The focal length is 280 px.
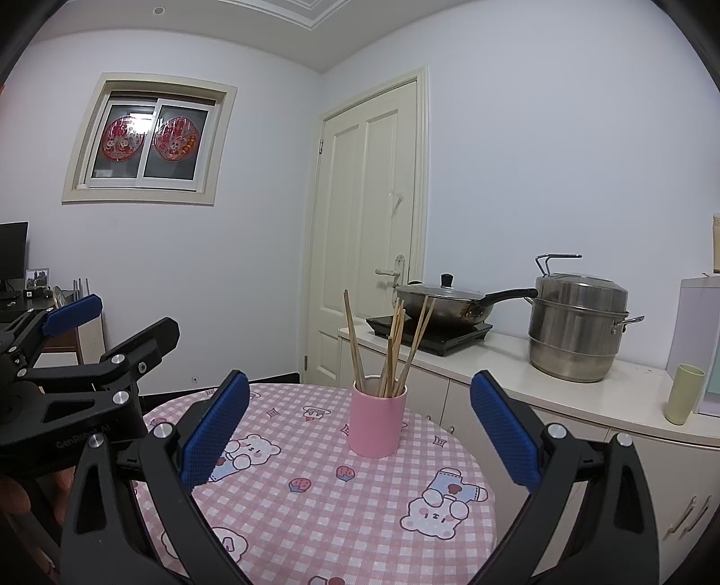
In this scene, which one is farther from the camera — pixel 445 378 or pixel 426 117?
pixel 426 117

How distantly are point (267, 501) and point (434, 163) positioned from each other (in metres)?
1.290

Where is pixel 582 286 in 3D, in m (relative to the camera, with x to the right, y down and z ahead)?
(0.499, -0.015, 0.474)

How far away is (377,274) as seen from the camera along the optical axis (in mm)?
1414

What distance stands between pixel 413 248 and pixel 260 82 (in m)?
1.615

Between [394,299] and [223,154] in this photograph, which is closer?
[394,299]

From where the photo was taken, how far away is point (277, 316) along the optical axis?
185.0 cm

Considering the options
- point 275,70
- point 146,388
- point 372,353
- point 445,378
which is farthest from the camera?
point 275,70

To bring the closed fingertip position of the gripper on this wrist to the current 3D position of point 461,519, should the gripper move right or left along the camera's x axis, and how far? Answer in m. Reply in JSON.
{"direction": "right", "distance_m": 0.120}

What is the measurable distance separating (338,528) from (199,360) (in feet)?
5.360

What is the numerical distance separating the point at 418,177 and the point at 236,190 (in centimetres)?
110.3

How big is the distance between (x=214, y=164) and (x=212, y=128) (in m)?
0.299

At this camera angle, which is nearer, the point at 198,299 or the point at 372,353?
the point at 372,353

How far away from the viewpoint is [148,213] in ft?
3.978

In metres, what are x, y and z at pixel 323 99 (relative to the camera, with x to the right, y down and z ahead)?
(-0.274, -1.500, 1.763)

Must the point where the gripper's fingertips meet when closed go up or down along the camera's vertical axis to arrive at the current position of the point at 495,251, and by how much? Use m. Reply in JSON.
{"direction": "up", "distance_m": 0.193}

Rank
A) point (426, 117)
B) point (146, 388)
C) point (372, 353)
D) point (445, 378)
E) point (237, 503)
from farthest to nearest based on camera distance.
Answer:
point (146, 388), point (426, 117), point (372, 353), point (445, 378), point (237, 503)

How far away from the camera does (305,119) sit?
1.749m

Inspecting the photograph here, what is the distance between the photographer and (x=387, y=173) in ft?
4.376

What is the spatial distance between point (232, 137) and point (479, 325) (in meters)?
1.738

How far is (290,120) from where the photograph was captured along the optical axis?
1675 mm

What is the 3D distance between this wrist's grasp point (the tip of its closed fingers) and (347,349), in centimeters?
71.4

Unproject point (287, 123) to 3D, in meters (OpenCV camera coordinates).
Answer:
(-0.506, -1.199, 1.666)

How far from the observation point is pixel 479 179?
0.980 metres

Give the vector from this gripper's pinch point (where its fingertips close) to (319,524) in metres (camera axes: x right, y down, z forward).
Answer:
(-0.045, 0.221, 0.100)

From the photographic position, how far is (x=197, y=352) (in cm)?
151.0

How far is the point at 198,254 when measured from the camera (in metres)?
1.455
